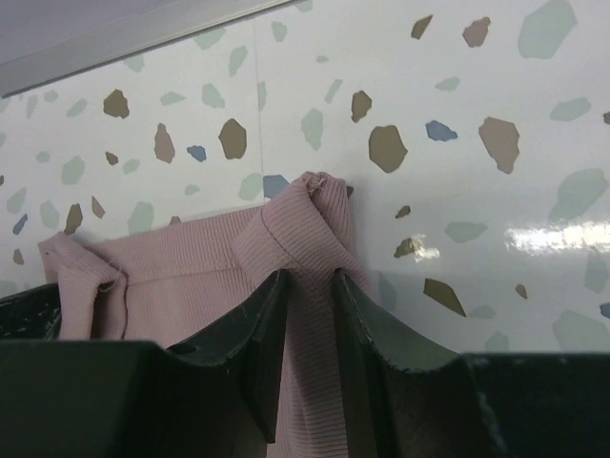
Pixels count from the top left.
**Question:** What's the distance to the point at (172, 334) from the camera position?
a. 323 mm b. 179 mm
**Answer:** b.

**Question:** How much farther off is the point at (139, 75) than the point at (440, 196)?
a. 52 mm b. 172 mm c. 95 mm
**Answer:** a.

**Question:** Need depth of the point at (325, 228) from the camera.
a. 144 mm b. 92 mm
**Answer:** a.

**Question:** How far away does the point at (331, 88) sit from the point where this was shot?
a. 156 mm b. 264 mm
**Answer:** a.

**Question:** distance from camera to the point at (375, 14)?
a. 150 mm b. 69 mm c. 326 mm
**Answer:** a.

**Question:** Distance of the point at (31, 299) from the lens?
a. 387 mm b. 824 mm c. 182 mm d. 1756 mm
**Answer:** c.

